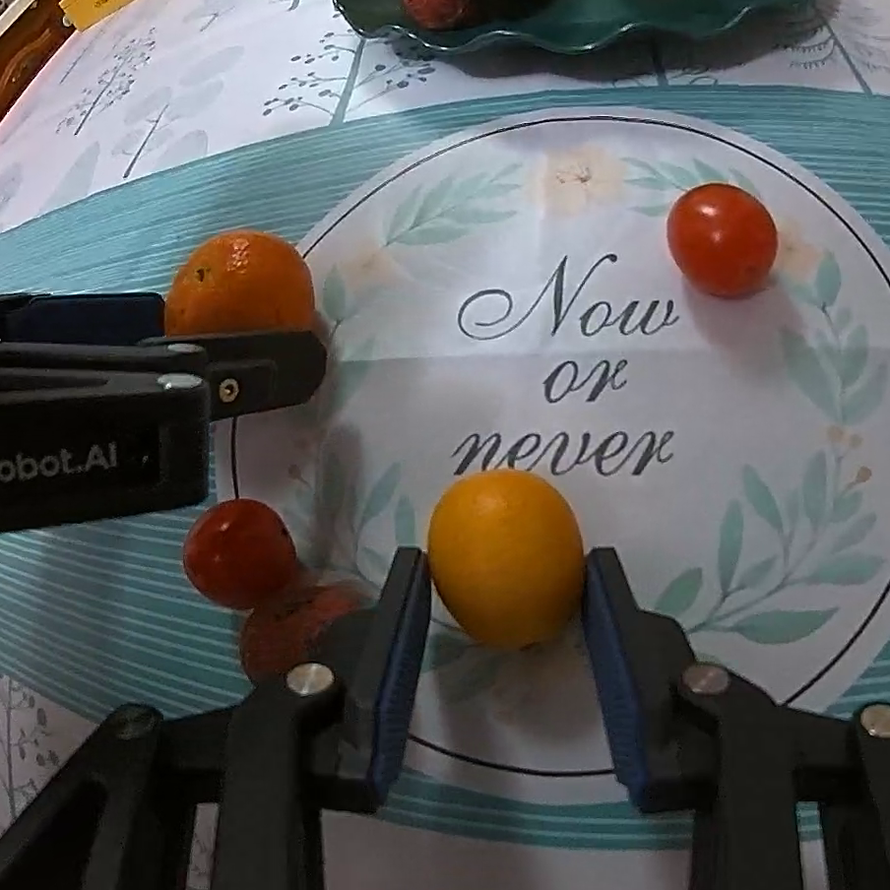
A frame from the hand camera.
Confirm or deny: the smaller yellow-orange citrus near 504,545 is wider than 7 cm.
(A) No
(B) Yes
A
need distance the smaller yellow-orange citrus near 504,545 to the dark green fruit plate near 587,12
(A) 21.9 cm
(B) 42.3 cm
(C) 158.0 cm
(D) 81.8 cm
A
